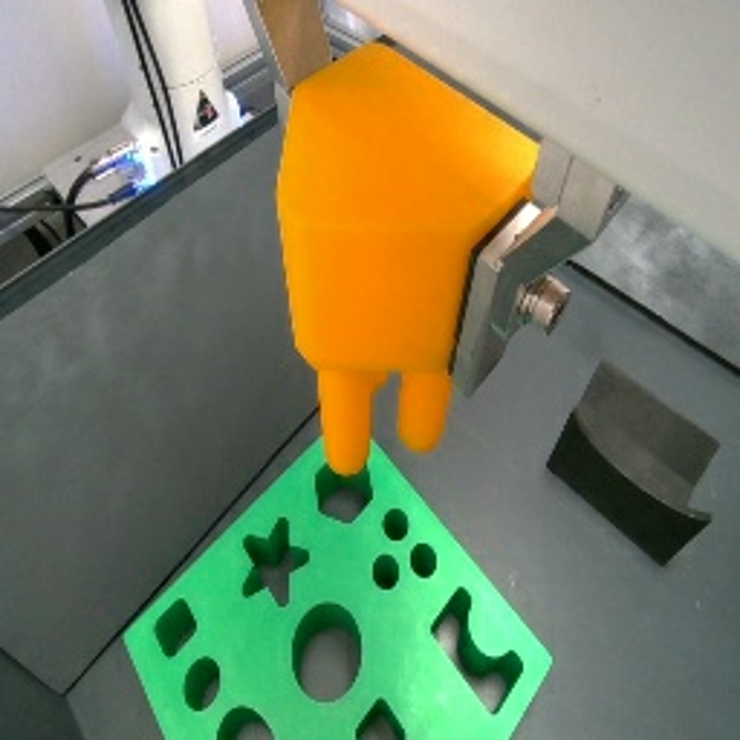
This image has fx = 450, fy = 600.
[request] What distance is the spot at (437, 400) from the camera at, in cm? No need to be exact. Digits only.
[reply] 16
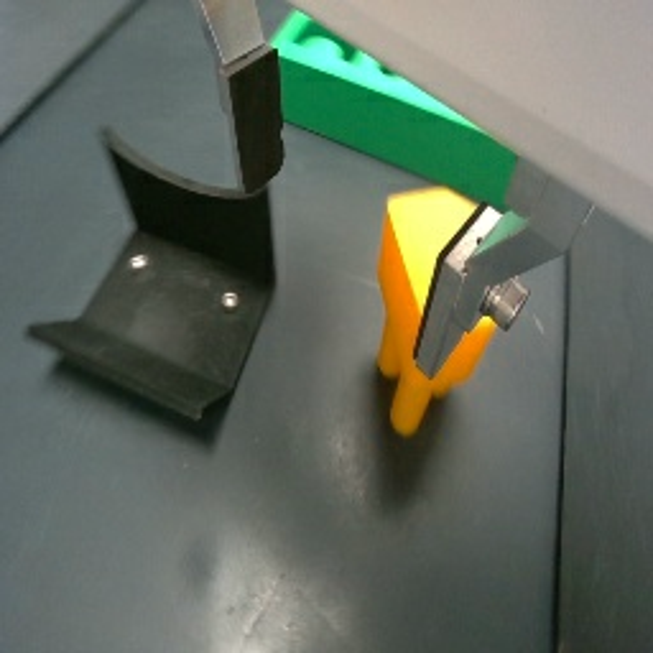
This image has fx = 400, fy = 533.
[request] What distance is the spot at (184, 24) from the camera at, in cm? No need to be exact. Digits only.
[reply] 46
